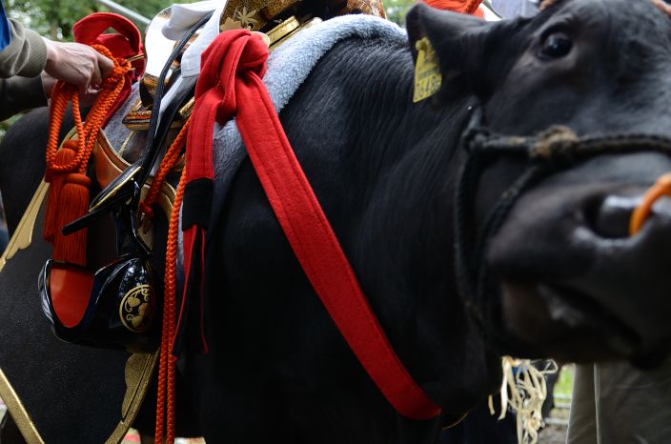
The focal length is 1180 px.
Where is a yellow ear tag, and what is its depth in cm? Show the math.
Location: (426, 71)
Endpoints: (423, 99), (426, 38)
Size in pixels = sqrt((426 - 423)^2 + (99 - 38)^2) = 61 px
Physical size ≈ 8.8 cm
Distance from the camera = focal length * physical size / size in pixels = 1180 * 8.8 / 61 = 170.2 cm
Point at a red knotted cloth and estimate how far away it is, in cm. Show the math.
Location: (289, 208)
Endpoints: (203, 53), (409, 416)
Size in pixels = sqrt((409 - 203)^2 + (416 - 53)^2) = 417 px
Physical size ≈ 64.4 cm
Distance from the camera = focal length * physical size / size in pixels = 1180 * 64.4 / 417 = 182.2 cm
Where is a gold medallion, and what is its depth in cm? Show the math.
Location: (136, 309)
Endpoints: (132, 332), (143, 284)
Size in pixels = sqrt((143 - 132)^2 + (332 - 284)^2) = 49 px
Physical size ≈ 8.2 cm
Distance from the camera = focal length * physical size / size in pixels = 1180 * 8.2 / 49 = 197.5 cm
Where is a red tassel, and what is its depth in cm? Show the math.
Location: (56, 189)
Endpoints: (46, 240), (68, 140)
Size in pixels = sqrt((68 - 46)^2 + (240 - 140)^2) = 102 px
Physical size ≈ 19.4 cm
Distance from the camera = focal length * physical size / size in pixels = 1180 * 19.4 / 102 = 224.4 cm
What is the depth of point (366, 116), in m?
1.859
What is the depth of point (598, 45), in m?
1.465
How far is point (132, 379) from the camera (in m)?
2.122
